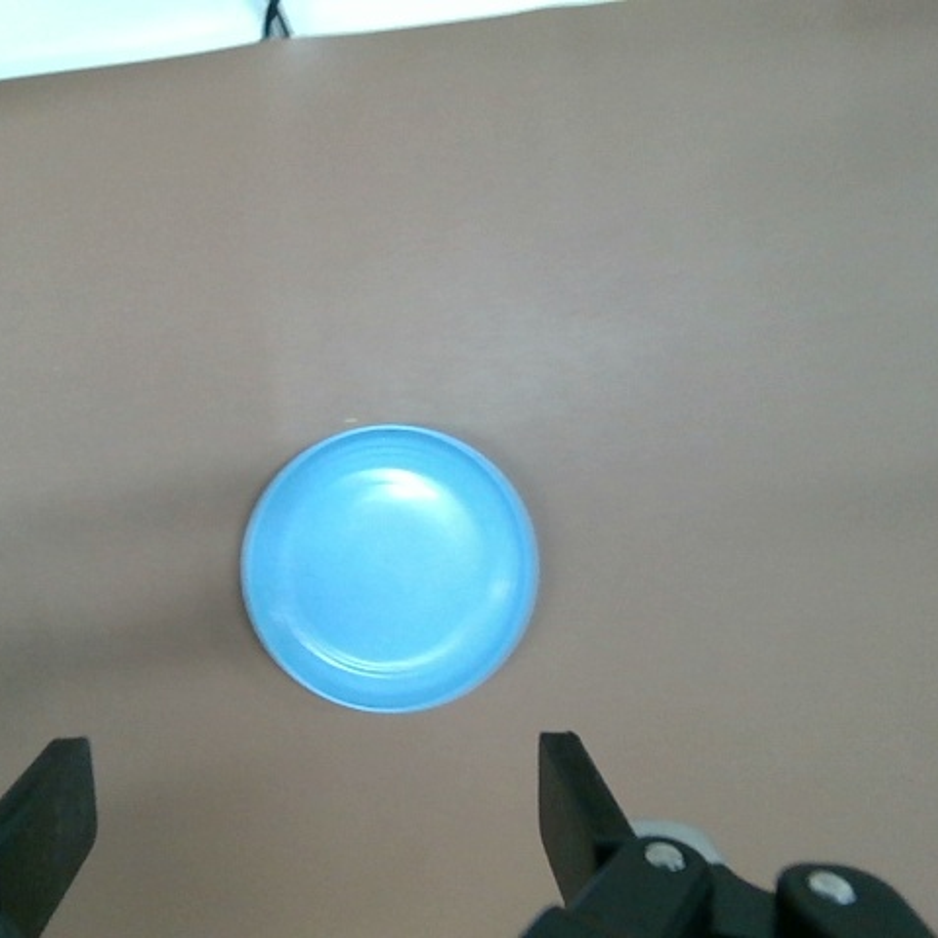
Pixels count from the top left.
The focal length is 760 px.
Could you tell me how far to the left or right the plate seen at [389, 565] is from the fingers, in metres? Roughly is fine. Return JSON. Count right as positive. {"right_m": 0.03}
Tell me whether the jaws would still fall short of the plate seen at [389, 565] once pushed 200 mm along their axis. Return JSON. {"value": true}
